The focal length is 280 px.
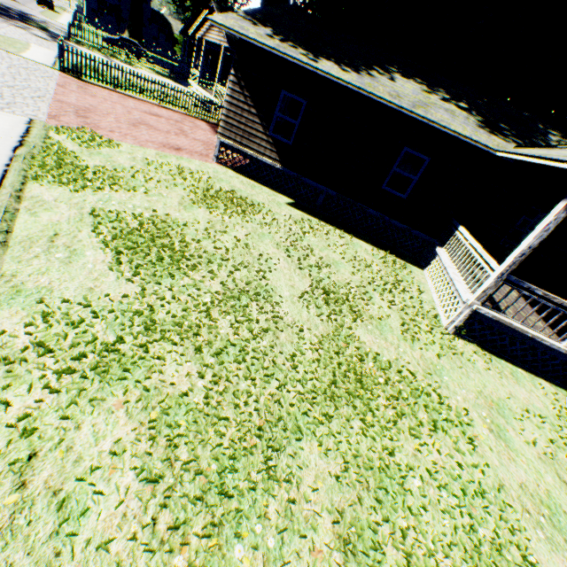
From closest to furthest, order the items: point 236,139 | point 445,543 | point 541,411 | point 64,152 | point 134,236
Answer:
point 445,543, point 134,236, point 541,411, point 64,152, point 236,139

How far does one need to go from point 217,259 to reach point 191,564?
513cm

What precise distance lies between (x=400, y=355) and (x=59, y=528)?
19.3ft

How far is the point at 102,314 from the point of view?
424 cm

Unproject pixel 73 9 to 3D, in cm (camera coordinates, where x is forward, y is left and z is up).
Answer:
(7725, 5709, 7472)

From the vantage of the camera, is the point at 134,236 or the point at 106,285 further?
the point at 134,236

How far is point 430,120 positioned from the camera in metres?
8.75

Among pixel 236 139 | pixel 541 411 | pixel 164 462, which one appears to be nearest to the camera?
pixel 164 462

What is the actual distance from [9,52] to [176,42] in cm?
5839

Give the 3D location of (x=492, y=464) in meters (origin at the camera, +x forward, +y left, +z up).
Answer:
(4.71, -3.46, -3.01)

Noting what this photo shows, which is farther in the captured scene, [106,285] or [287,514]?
[106,285]

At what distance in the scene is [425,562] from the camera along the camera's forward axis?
10.4 feet

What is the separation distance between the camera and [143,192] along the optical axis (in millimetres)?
7734

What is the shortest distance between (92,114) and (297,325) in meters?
12.6

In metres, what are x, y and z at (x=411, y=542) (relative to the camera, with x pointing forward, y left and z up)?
(3.32, -1.50, -3.04)

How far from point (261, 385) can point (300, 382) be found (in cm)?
68

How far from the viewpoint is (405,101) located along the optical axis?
9180 mm

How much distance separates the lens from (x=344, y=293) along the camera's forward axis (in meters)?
7.39

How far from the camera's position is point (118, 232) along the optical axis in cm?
596

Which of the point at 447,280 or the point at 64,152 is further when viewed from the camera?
the point at 447,280

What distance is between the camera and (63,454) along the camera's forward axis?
110 inches

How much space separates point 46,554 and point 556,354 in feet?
34.2

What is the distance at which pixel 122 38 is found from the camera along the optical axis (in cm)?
3475
